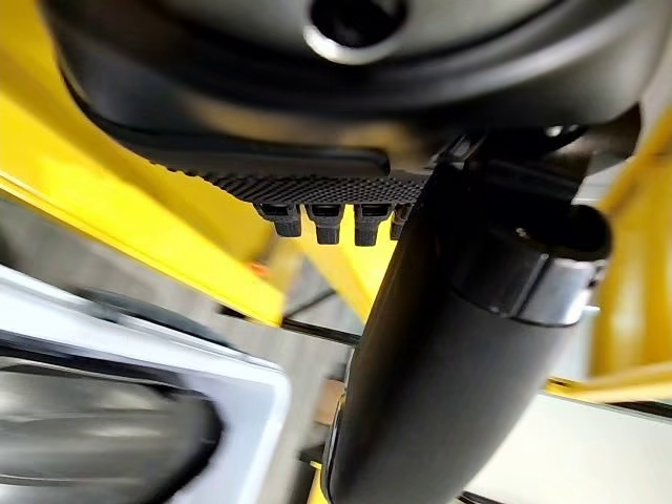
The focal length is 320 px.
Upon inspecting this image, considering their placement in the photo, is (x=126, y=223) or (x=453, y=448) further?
(x=126, y=223)

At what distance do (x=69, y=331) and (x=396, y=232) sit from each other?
0.670 feet

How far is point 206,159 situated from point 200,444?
40.4cm

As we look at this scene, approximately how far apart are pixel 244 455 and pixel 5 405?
283mm

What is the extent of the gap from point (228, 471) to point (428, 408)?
1.463 feet

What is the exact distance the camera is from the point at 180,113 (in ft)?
0.17

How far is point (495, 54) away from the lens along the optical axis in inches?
1.50

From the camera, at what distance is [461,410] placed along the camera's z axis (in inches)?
2.46

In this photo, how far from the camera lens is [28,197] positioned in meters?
0.36

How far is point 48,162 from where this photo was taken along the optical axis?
1.202 feet

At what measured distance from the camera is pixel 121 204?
0.45m

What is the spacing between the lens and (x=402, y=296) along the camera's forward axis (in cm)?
6.1

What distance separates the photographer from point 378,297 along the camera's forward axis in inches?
2.75

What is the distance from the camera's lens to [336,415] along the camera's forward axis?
0.09 meters

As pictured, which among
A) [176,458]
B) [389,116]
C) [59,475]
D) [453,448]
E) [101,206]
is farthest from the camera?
[101,206]

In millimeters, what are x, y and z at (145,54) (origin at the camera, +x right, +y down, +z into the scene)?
(-27, -28, 42)

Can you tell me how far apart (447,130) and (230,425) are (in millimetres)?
460

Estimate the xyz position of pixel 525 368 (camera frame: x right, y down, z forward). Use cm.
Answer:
(3.1, 1.8, 5.7)

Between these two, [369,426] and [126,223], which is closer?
[369,426]

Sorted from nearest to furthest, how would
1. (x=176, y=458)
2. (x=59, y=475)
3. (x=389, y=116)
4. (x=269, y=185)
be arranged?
(x=389, y=116)
(x=269, y=185)
(x=59, y=475)
(x=176, y=458)

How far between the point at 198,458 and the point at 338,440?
0.38 m

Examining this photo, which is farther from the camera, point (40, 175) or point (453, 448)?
point (40, 175)

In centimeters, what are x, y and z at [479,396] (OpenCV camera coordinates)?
(2.4, 2.4, 6.1)
